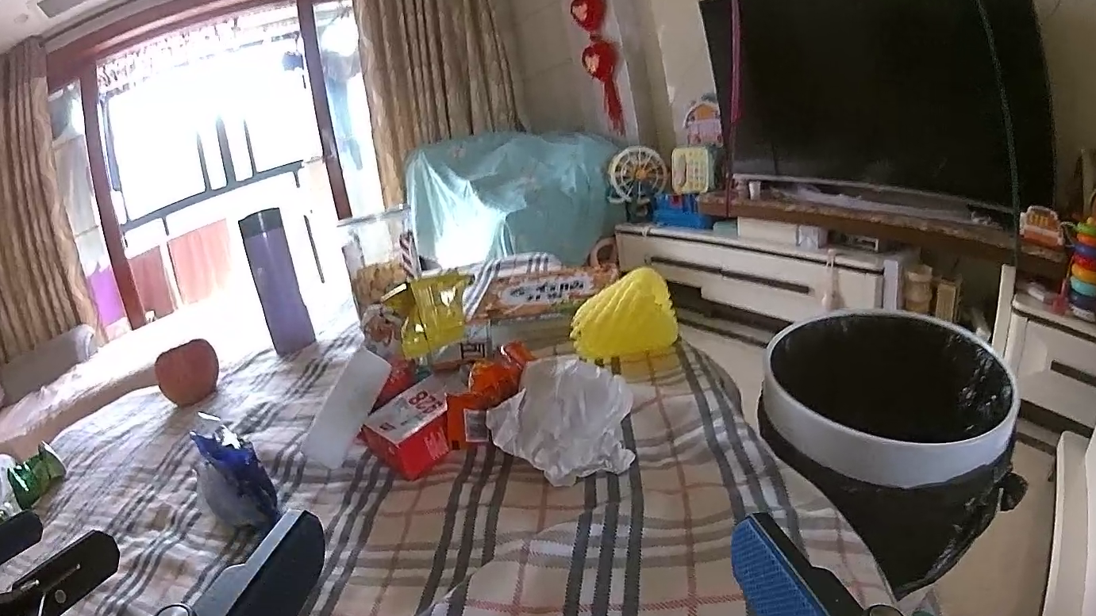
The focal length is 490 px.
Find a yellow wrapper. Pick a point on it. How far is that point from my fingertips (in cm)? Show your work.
Where the fingertips would meet: at (529, 508), depth ≈ 12.9 cm
Yellow wrapper: at (626, 313), depth ≈ 35.3 cm
Forward = object depth − fingertip depth = 35.3 − 12.9 = 22.4 cm
Right of the fingertips ≈ 7.3 cm
Down from the fingertips ≈ -8.1 cm
Total distance = √(forward² + right² + down²) = √(22.4² + 7.3² + (-8.1)²) = 24.9 cm
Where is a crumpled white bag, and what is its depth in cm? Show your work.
Location: (567, 420)
Edge pixels: (521, 387), (633, 461)
Size in the image = √((633 − 521)² + (461 − 387)²) = 134 px
Real size ≈ 7.8 cm
Depth = focal length × real size ÷ size in the image = 490 × 7.8 ÷ 134 = 28.5 cm
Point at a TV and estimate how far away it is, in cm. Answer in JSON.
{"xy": [880, 83], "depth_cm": 94.4}
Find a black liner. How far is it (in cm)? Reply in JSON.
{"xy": [892, 408], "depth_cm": 33.7}
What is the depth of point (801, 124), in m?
1.258
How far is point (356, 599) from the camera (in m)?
0.221
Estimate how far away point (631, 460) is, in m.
0.279
